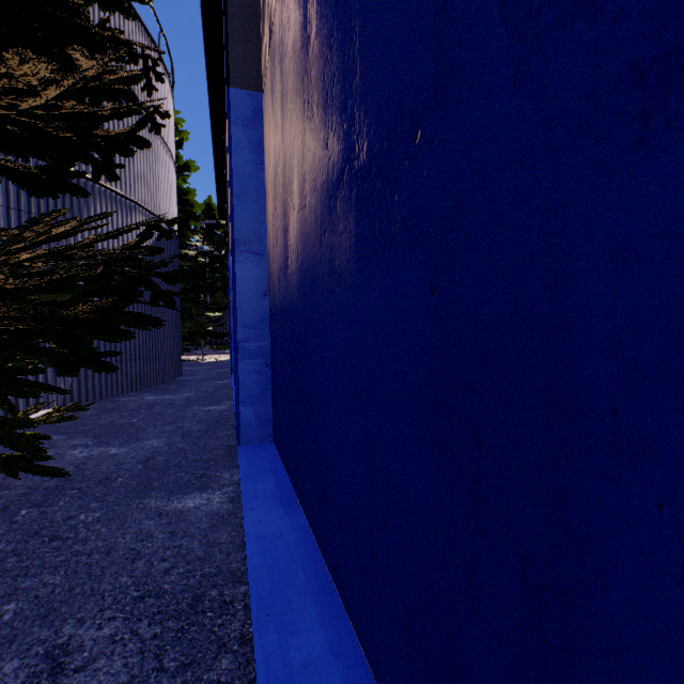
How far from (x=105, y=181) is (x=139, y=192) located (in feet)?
4.57

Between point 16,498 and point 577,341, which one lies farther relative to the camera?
point 16,498

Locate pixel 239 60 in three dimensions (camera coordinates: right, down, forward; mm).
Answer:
(-1433, -3953, 4801)

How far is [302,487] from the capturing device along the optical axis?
9.74ft

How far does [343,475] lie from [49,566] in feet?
7.60

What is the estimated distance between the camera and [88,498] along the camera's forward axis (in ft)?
11.3

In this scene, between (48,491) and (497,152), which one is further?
(48,491)

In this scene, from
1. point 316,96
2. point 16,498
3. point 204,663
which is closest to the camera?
point 204,663

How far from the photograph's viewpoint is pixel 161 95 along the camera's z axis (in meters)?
12.7

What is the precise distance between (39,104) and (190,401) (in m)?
7.86

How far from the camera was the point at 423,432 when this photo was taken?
108 centimetres

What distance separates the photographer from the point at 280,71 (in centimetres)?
343

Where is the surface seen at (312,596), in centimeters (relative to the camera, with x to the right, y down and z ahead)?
(-17, 151, 203)

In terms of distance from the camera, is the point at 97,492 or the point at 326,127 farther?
the point at 97,492

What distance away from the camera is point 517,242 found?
0.71 meters

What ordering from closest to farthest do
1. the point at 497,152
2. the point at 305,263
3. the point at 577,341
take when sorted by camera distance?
the point at 577,341
the point at 497,152
the point at 305,263

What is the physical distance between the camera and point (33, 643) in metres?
1.81

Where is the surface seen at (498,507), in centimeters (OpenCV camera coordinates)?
(36, 38, 78)

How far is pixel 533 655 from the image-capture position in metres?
0.70

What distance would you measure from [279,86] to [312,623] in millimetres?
4496

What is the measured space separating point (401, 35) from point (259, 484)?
366cm

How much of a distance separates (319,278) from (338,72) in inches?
43.0

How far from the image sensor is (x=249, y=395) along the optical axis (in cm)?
490
